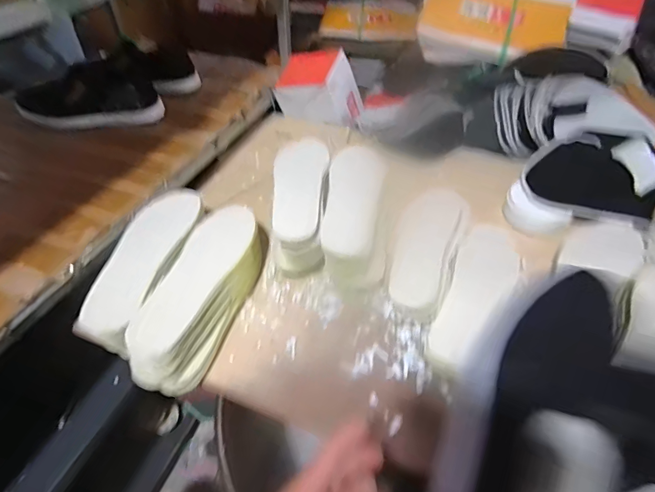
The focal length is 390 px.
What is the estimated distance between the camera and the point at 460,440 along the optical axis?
261 mm

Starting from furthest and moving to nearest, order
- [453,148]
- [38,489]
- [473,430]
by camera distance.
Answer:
1. [453,148]
2. [38,489]
3. [473,430]

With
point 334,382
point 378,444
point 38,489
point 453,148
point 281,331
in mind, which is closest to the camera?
point 378,444

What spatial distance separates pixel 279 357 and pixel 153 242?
0.773 feet

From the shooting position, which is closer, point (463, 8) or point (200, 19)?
point (463, 8)

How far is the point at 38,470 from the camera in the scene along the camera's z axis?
61.1 centimetres

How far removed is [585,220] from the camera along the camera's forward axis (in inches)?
23.89

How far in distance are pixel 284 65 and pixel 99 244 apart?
57.0cm

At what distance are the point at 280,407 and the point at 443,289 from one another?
262 mm

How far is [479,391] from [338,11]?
1320 mm

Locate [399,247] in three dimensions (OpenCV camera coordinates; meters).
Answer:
(0.104, 0.002, 0.570)

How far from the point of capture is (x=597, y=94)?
30.49 inches

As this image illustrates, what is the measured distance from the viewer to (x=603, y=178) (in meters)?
0.689

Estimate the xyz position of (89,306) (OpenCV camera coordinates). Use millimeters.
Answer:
(-292, 75, 482)

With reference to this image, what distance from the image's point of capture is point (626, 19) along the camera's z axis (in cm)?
81.2

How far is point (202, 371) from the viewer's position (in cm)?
49.4

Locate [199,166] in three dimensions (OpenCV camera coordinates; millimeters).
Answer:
(-226, -141, 696)

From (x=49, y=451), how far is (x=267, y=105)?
29.12 inches

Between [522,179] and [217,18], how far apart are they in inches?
79.17

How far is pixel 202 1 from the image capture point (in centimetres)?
198.6

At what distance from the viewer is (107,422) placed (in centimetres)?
66.7

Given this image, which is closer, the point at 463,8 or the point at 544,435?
the point at 544,435

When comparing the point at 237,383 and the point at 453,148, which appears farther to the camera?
the point at 453,148
